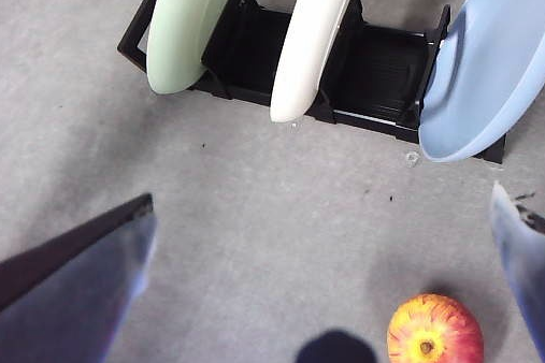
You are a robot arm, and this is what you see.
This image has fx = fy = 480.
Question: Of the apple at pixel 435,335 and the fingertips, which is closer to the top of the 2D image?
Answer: The fingertips

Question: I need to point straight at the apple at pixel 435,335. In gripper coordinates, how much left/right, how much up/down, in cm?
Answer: Right: 7.7 cm, down: 20.1 cm

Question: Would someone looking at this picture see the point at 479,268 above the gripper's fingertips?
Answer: No

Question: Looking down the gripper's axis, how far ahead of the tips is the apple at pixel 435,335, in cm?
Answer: 15.1 cm

